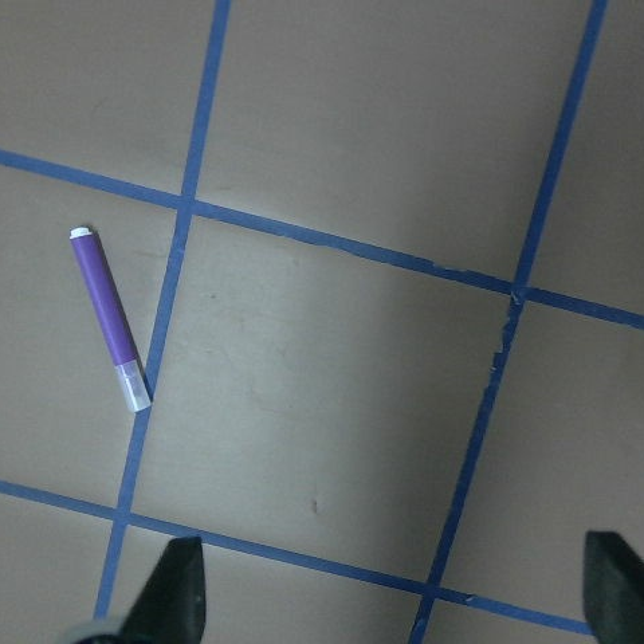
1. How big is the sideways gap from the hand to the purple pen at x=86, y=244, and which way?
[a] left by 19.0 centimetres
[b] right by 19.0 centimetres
a
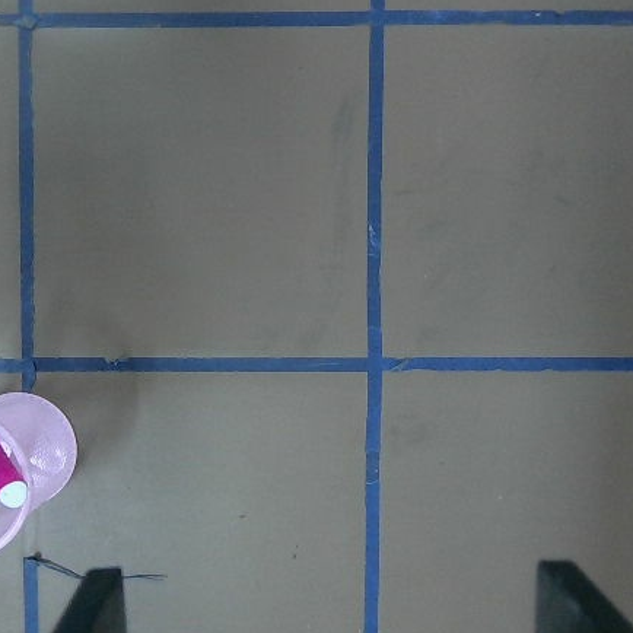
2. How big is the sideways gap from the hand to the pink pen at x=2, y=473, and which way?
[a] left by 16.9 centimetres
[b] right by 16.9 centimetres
a
